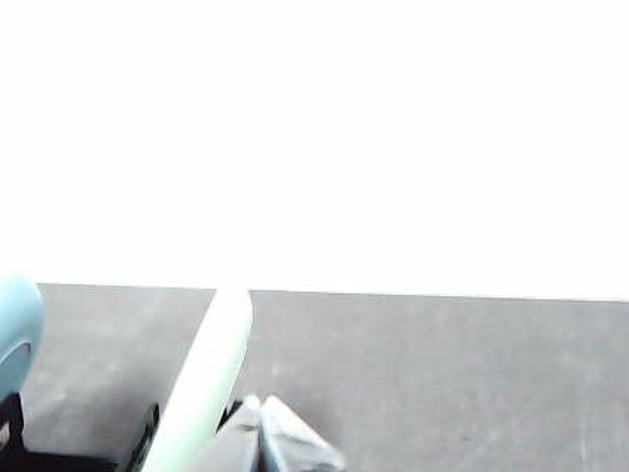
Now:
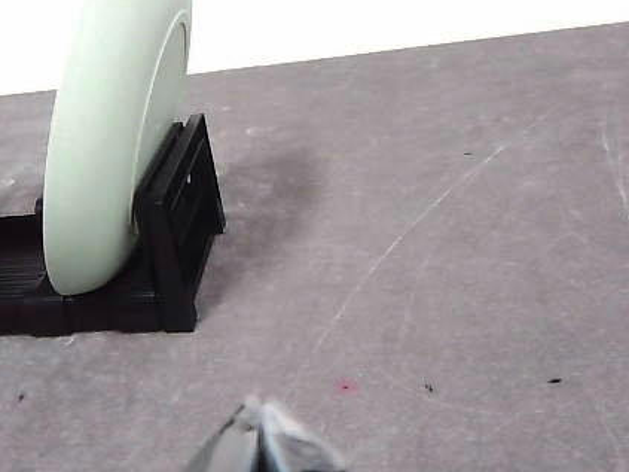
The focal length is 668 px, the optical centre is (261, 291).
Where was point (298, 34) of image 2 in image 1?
[325, 269]
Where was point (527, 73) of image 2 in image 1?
[521, 349]
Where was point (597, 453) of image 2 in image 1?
out of view
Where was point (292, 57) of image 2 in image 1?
[317, 286]
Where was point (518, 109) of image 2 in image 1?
[511, 391]
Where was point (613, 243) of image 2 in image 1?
out of view
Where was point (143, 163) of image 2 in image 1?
out of view
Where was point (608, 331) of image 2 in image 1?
out of view
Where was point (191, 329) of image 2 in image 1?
out of view
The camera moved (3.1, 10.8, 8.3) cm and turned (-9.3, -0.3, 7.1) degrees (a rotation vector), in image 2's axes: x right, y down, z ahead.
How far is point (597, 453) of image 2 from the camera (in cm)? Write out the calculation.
Match in image 1: out of view, so can't triangulate
Depth by eye ≈ 25.8 cm
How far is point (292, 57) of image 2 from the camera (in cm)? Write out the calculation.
Match in image 1: (317, 286)
Lens distortion: small
Corrected for the turn = (317, 286) rotated by (9.3, 0.3, -7.1) degrees = (314, 169)
Shift in y = 169 - 57 = 112 px
Pixels from centre = 169 - 291 = -122 px
Depth = (focal length × move down - pixels from centre × move ahead) / shift = (668 × 10.8 - (-122) × 8.3) / 112 = (7214.4 - (-1012.6)) / 112 = 8227 / 112 = 73.5 cm
